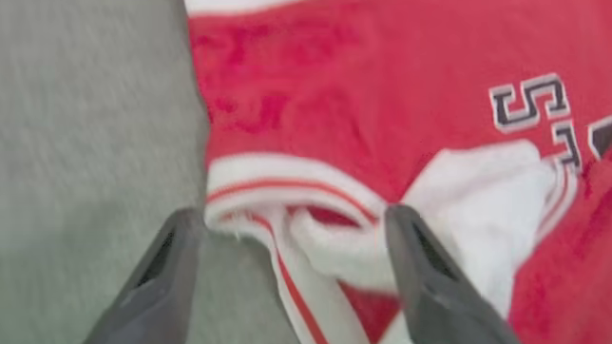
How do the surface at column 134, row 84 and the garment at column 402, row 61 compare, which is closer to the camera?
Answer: the surface at column 134, row 84
